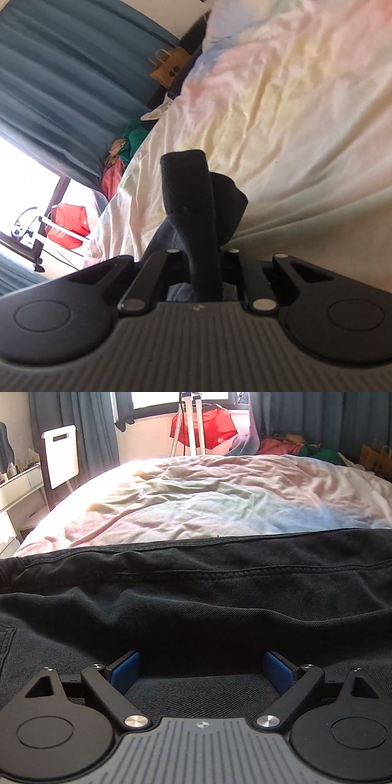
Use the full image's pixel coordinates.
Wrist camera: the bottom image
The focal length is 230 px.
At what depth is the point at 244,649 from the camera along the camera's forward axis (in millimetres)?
143

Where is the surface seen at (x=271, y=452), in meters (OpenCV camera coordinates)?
(0.459, -0.849, 1.160)

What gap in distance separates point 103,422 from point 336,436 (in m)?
1.774

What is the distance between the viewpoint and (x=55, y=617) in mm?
159

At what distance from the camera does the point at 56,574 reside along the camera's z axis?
0.679ft

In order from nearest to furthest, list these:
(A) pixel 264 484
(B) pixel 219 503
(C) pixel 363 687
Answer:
(C) pixel 363 687
(B) pixel 219 503
(A) pixel 264 484

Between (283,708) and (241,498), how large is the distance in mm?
402

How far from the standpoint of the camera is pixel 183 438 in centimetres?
112.0

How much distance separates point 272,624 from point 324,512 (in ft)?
1.042

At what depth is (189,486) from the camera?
17.72 inches

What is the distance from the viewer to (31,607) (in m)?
0.163

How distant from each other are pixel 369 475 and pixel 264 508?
2.108ft

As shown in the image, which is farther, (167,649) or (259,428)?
(259,428)

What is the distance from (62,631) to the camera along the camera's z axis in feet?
0.510

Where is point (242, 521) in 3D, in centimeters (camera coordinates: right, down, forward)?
(6.9, -10.2, 32.8)

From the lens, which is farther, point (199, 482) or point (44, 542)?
point (199, 482)

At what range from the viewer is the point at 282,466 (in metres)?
0.515

